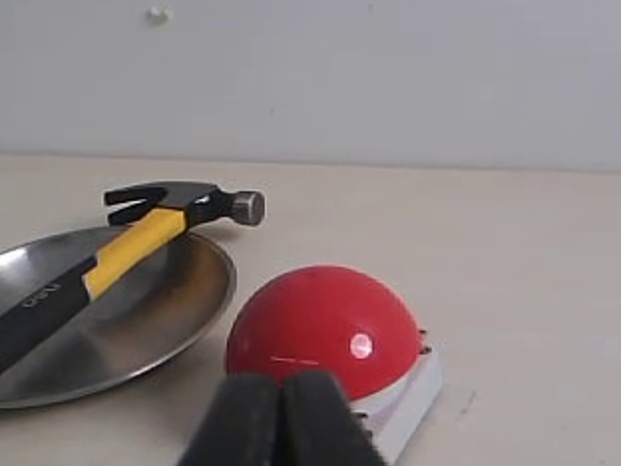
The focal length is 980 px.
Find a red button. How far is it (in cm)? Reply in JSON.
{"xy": [321, 325], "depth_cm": 43.9}
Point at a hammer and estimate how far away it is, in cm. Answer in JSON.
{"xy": [32, 311], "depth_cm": 55.0}
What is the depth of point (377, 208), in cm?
69.9
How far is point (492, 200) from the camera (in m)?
0.682
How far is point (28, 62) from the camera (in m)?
0.860
